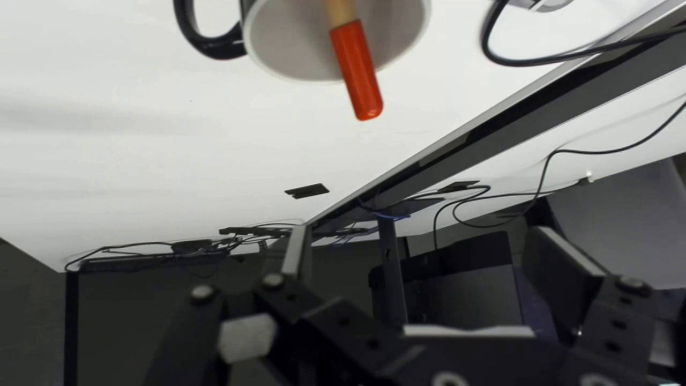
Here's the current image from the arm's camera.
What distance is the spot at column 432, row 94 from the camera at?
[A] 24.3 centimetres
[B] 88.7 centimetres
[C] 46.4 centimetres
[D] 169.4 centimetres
C
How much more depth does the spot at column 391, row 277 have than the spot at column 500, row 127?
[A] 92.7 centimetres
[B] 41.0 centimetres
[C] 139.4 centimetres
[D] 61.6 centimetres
B
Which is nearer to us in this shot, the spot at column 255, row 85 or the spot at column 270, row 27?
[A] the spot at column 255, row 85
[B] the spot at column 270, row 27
B
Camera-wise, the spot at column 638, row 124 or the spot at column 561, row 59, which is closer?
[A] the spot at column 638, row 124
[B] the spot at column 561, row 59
B
